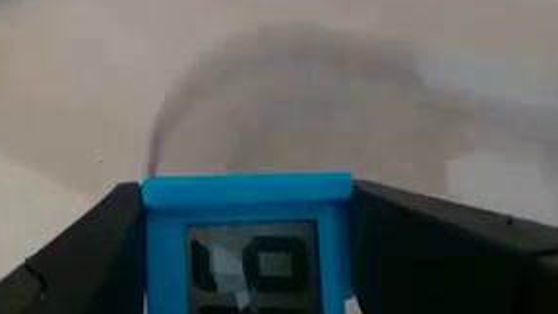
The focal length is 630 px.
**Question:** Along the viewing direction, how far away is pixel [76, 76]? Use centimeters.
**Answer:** 23.3 cm

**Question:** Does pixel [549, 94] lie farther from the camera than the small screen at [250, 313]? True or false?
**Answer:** true

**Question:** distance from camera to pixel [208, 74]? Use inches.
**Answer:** 9.1 in

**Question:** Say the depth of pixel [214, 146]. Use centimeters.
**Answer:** 23.4 cm

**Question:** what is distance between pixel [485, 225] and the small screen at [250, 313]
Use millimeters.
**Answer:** 40 mm

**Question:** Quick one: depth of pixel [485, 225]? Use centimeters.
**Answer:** 8.2 cm

